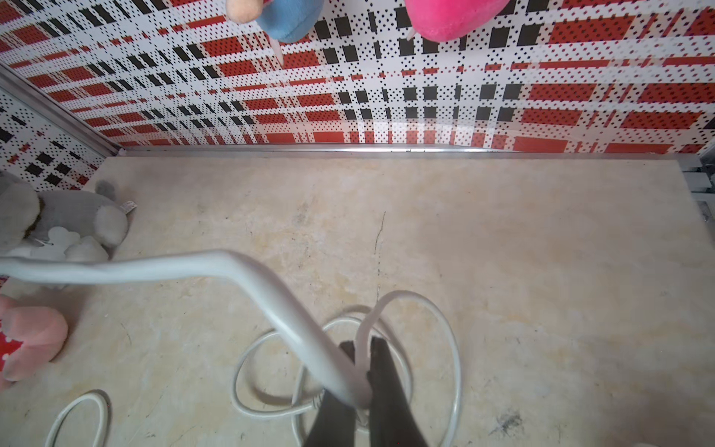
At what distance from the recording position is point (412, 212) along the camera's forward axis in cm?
36.8

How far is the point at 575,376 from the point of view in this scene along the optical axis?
0.242 metres

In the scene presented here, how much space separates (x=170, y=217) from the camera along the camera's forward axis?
19.08 inches

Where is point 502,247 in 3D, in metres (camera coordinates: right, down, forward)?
(0.179, 0.032, 0.315)

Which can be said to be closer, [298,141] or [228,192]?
[228,192]

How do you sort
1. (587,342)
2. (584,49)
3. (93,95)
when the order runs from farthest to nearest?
(93,95), (584,49), (587,342)

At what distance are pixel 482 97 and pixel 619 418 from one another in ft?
1.199

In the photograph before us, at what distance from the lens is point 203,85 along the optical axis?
46.7 cm

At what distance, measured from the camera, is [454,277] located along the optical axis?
31.1 cm

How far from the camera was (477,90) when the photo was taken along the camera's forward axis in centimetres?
36.1

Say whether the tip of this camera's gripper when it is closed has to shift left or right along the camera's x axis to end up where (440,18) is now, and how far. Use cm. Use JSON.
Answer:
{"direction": "right", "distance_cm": 5.9}

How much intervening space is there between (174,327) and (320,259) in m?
0.237

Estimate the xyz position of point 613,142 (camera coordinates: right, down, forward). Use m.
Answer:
(0.354, -0.101, 0.349)

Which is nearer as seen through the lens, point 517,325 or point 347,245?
point 517,325

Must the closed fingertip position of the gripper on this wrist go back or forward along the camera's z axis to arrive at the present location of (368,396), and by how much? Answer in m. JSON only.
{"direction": "back", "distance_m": 0.025}

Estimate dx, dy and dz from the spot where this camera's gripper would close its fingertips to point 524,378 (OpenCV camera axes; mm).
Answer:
(164, 97, 155)

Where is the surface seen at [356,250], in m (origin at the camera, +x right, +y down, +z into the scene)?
(-0.005, 0.041, 0.360)

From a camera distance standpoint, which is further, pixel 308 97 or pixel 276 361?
pixel 308 97

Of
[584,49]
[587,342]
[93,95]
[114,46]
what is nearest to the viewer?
[587,342]

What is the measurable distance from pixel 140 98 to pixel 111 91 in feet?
0.188

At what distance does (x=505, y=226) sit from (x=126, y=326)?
57.8 centimetres

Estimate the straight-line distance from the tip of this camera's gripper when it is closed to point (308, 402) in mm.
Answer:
245

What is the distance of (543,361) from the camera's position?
0.253m

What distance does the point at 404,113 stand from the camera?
42.7 cm

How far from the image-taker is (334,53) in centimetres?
36.5

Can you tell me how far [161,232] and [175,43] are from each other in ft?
1.004

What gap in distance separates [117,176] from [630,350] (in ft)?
3.084
